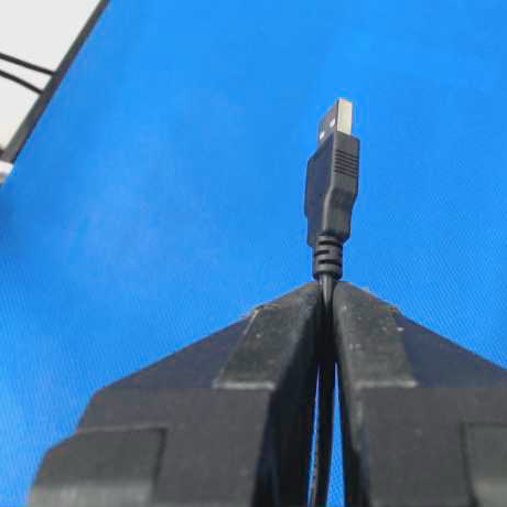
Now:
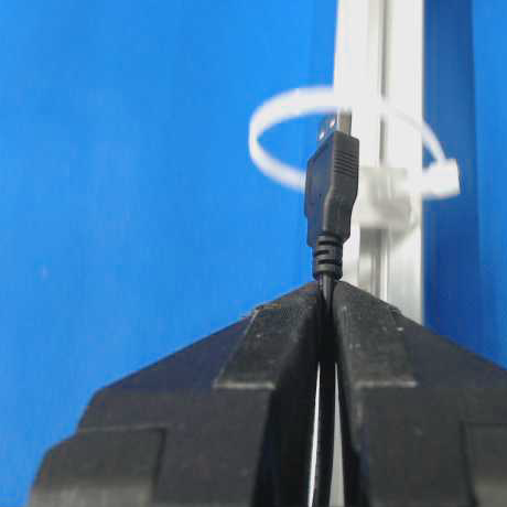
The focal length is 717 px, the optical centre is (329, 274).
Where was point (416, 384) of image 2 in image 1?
on the gripper
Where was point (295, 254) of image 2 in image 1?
out of view
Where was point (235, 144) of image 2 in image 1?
out of view
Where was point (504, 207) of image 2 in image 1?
out of view
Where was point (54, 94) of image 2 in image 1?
[376, 235]
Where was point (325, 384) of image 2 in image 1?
moved
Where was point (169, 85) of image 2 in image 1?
[487, 248]
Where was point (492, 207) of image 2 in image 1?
out of view
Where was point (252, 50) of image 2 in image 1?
out of view
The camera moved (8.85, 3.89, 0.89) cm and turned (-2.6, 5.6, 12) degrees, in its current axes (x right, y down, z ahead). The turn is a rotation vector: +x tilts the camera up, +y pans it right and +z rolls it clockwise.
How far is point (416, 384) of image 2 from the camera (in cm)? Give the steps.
In image 1: it moves with the camera, so can't triangulate
Estimated depth ~ 8.4 cm
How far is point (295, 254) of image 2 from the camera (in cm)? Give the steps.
In image 1: out of view, so can't triangulate
Estimated depth ~ 24.1 cm
